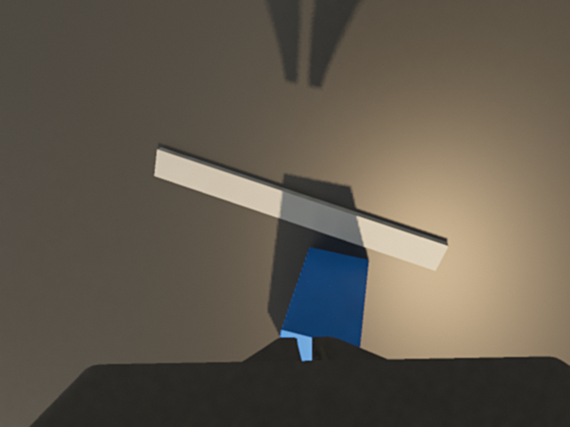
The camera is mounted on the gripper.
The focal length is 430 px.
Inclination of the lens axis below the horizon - 60 deg
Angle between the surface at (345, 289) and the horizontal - 90 deg
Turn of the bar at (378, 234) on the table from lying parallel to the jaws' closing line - 14 deg
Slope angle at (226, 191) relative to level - 0 deg
